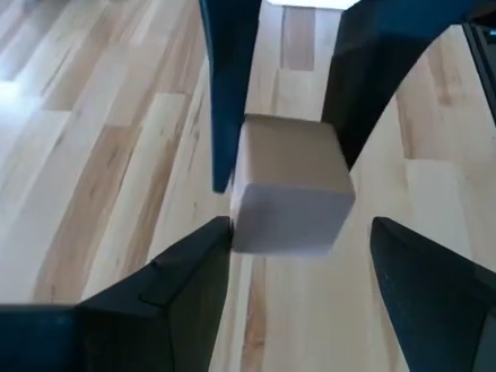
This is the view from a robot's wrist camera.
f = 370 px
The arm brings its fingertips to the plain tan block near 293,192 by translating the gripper 5 millimeters to the left, 19 millimeters up and 12 millimeters back.
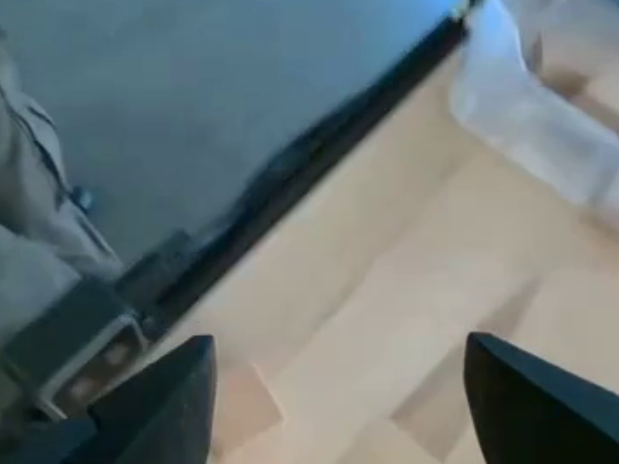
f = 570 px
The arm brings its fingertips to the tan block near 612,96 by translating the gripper 171 millimeters to the right, 30 millimeters up and 235 millimeters forward.
